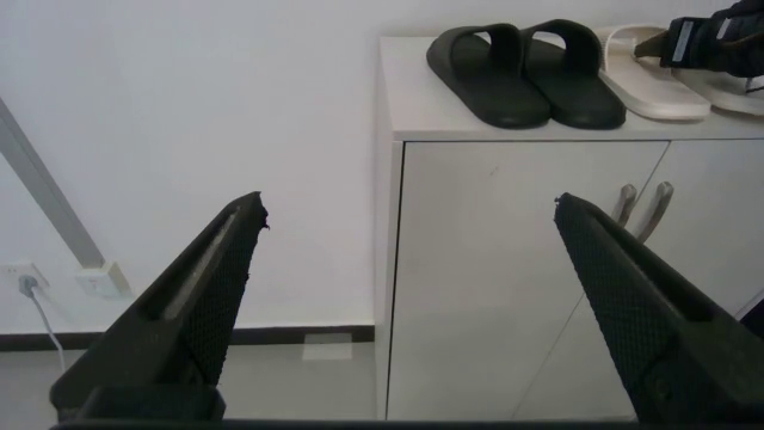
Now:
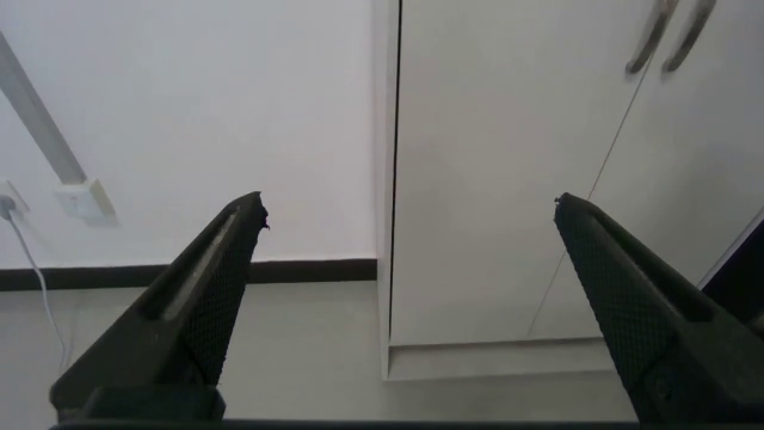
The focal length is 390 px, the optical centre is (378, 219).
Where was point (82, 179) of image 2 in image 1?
[101, 263]
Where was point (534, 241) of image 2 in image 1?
[517, 353]
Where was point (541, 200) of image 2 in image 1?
[524, 327]
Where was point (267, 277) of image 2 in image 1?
[272, 339]
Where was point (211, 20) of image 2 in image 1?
[225, 139]
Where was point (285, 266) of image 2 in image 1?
[289, 330]
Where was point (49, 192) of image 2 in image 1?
[69, 273]
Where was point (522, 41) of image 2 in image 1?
[508, 231]
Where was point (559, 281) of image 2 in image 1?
[540, 377]
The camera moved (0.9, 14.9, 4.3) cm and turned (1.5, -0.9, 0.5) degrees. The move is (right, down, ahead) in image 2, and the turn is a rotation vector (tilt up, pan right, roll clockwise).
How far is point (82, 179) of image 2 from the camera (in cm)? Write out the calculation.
Match in image 1: (101, 263)
Lens distortion: small
Without the rotation = (101, 263) rotated by (-1.5, 0.9, -0.5) degrees = (110, 275)
Parallax in y = 275 - 179 = 96 px
Pixels from centre = 275 - 219 = 56 px
Depth = (focal length * move down - pixels from centre * move ahead) / parallax = (390 * 14.9 - 56 * 4.3) / 96 = (5811 - 240.8) / 96 = 5570.2 / 96 = 58.0 cm
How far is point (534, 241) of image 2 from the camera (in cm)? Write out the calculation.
Match in image 1: (517, 353)
Lens distortion: small
Without the rotation = (517, 353) rotated by (-1.5, 0.9, -0.5) degrees = (527, 364)
Parallax in y = 364 - 241 = 123 px
Pixels from centre = 364 - 219 = 145 px
Depth = (focal length * move down - pixels from centre * move ahead) / parallax = (390 * 14.9 - 145 * 4.3) / 123 = (5811 - 623.5) / 123 = 5187.5 / 123 = 42.2 cm
